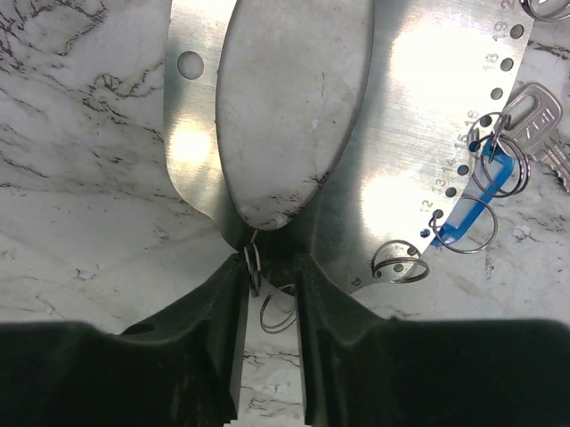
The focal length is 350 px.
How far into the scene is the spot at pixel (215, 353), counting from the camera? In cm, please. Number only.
7.3
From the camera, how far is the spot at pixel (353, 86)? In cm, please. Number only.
12.6
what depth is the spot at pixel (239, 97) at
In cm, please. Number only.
12.8
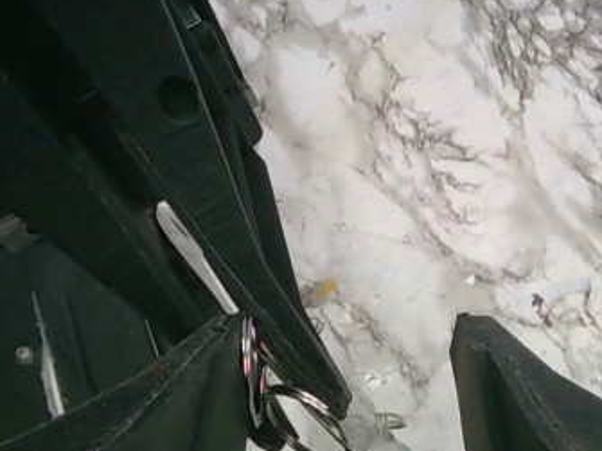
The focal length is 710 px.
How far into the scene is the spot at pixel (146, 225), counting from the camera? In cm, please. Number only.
15.6
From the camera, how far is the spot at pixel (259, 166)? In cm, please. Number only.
20.2
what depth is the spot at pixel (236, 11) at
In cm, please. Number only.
62.0
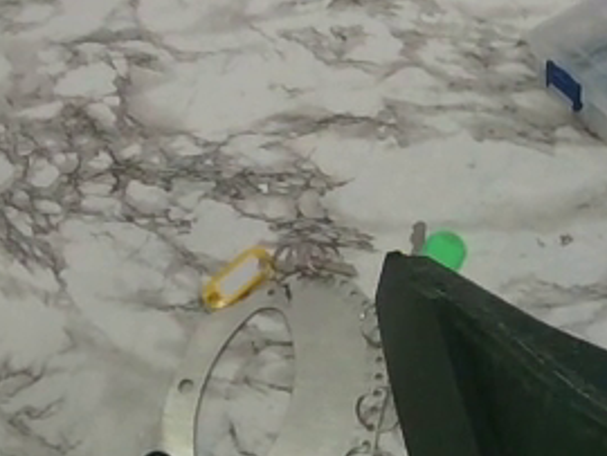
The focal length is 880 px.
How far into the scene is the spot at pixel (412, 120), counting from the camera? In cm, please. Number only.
59.2
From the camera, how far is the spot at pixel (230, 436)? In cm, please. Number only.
48.5
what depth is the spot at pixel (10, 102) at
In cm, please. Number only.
69.7
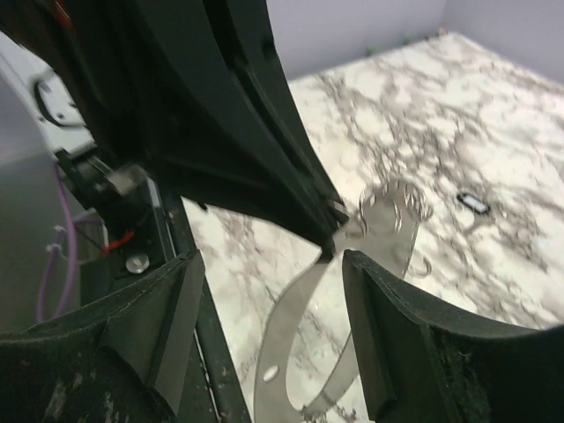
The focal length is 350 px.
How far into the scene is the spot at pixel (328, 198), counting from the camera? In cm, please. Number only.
14.1
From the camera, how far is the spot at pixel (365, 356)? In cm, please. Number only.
11.1
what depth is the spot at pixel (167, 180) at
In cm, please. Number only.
15.3
